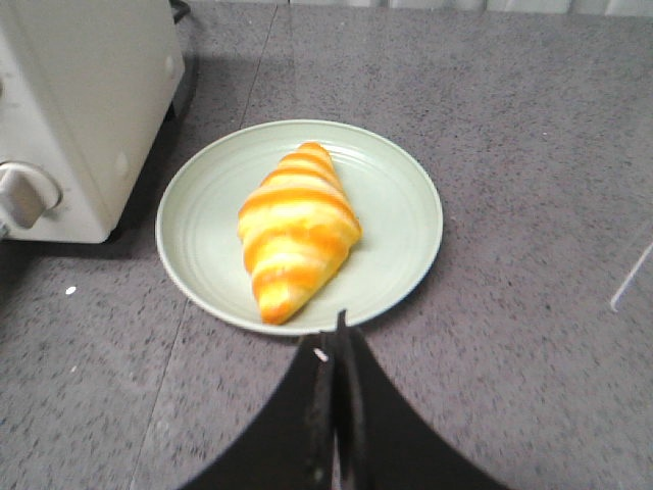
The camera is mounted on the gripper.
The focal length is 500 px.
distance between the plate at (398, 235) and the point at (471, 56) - 27.6cm.
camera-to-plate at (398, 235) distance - 36.0cm.
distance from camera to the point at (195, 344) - 31.1cm.
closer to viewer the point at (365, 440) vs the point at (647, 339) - The point at (365, 440).
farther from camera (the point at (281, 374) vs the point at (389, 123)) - The point at (389, 123).
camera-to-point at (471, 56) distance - 53.4cm.
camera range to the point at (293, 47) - 54.5cm.
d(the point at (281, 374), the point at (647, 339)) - 22.9cm.
